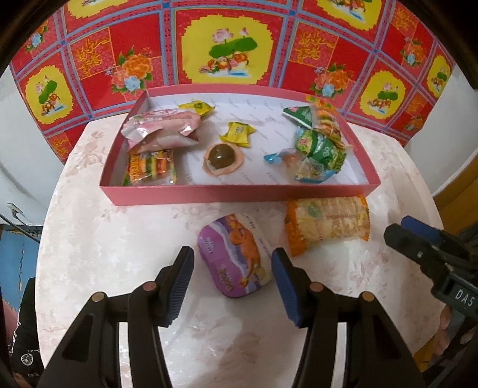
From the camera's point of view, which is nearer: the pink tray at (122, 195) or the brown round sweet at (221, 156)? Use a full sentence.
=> Looking at the pink tray at (122, 195) and the brown round sweet at (221, 156), what sits nearer the lens is the pink tray.
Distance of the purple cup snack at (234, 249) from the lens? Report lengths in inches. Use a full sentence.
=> The range from the camera to the purple cup snack at (234, 249) is 4.9 in.
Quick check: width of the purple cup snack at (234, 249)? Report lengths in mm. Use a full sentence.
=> Measured across, the purple cup snack at (234, 249) comes to 46 mm.
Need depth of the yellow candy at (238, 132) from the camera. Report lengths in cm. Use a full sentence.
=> Along the camera's viewing axis, the yellow candy at (238, 132) is 18.0 cm out.
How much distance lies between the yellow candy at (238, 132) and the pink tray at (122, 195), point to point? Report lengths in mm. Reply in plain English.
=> Straight-line distance, the yellow candy at (238, 132) to the pink tray at (122, 195): 128 mm.
